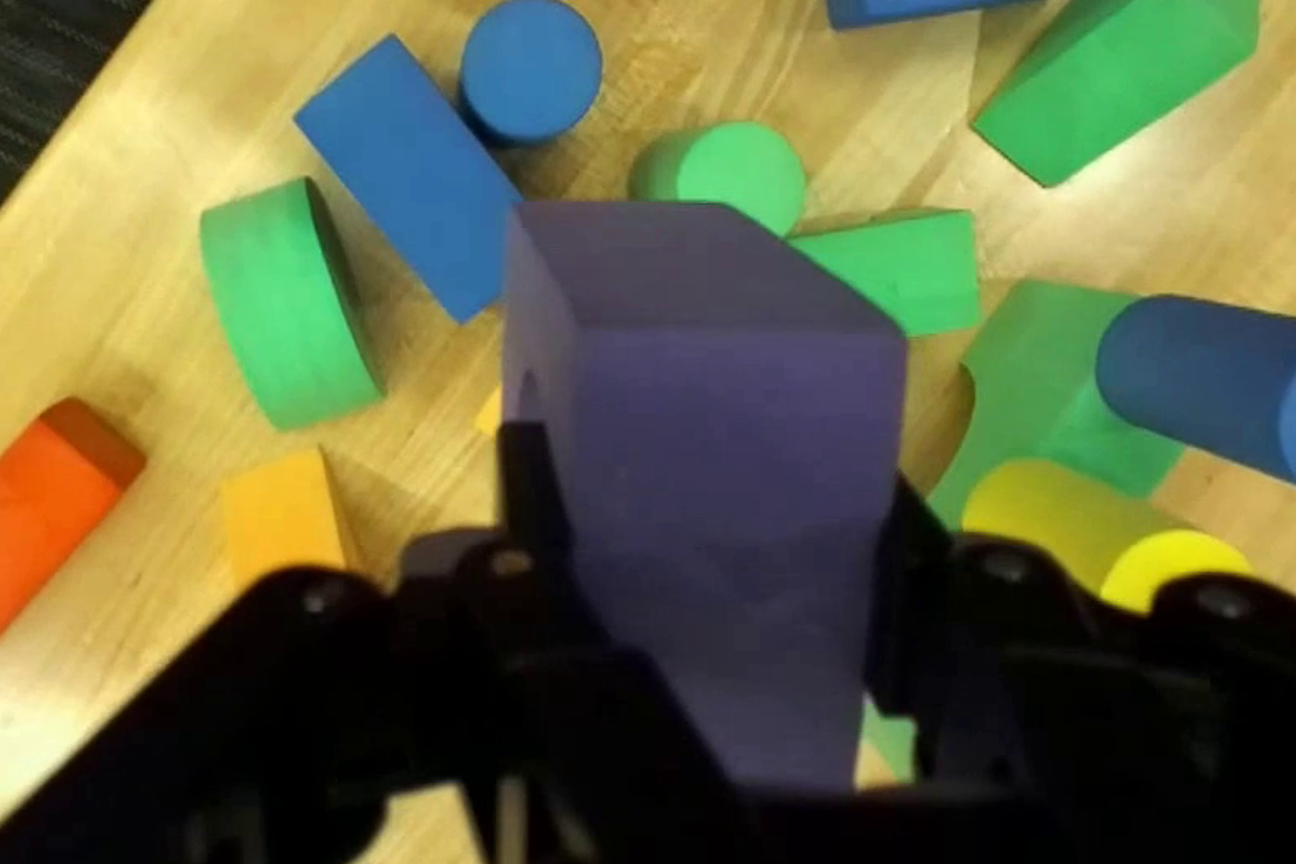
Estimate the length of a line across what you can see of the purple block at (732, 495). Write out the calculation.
Real size ≈ 3.9 cm
Edges: (563, 492), (892, 499)
Size in pixels = √((892 - 563)² + (499 - 492)²) = 329 px
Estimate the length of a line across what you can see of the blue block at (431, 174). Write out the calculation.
Real size ≈ 3.6 cm
Edges: (374, 220), (476, 139)
Size in pixels = √((476 - 374)² + (220 - 139)²) = 130 px
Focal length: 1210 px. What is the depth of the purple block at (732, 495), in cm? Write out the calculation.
Distance from the camera = focal length · real size / size in pixels = 1210 · 3.9 / 329 = 14.3 cm
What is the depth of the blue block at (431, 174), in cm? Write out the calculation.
Distance from the camera = focal length · real size / size in pixels = 1210 · 3.6 / 130 = 33.5 cm
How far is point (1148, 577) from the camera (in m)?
0.27
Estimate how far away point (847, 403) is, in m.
0.14
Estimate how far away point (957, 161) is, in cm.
41.3
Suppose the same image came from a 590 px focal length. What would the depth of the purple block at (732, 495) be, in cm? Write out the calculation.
Distance from the camera = focal length · real size / size in pixels = 590 · 3.9 / 329 = 7.0 cm
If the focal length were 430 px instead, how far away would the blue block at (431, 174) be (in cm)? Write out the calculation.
Distance from the camera = focal length · real size / size in pixels = 430 · 3.6 / 130 = 11.9 cm
